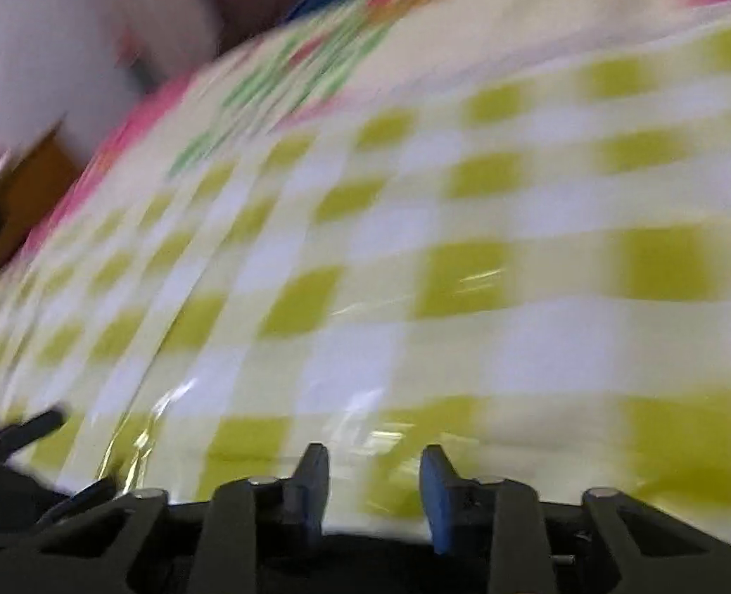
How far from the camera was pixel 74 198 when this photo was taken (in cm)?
107.2

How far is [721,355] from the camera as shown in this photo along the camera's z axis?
0.173m

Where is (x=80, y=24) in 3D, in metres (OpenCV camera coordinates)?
(-1.396, -1.365, 2.034)

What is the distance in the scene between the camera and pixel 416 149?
416 millimetres

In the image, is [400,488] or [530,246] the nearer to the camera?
[400,488]

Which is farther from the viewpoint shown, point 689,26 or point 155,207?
point 155,207

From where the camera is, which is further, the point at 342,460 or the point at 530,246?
the point at 530,246

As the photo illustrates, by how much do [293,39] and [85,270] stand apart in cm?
65.8

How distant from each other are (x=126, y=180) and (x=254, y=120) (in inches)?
12.34

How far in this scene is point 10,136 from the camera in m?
1.783

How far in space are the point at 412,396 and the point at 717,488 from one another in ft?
0.458

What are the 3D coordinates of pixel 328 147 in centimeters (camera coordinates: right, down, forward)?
(-3.6, -14.5, 49.0)

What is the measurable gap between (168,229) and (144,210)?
135 millimetres

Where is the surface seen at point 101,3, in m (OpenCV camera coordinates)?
(-1.344, -1.525, 2.113)

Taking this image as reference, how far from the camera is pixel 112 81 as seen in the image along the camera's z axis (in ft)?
7.236

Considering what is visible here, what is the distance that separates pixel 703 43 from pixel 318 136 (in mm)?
381

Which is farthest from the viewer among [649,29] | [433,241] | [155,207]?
[155,207]

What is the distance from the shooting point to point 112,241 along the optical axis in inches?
24.88

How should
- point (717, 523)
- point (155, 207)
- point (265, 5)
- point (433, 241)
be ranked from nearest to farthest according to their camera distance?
point (717, 523) < point (433, 241) < point (155, 207) < point (265, 5)

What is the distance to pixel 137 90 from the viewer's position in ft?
7.593

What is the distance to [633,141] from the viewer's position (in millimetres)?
301

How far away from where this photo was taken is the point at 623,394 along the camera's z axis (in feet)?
0.609

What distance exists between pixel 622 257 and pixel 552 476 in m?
0.122
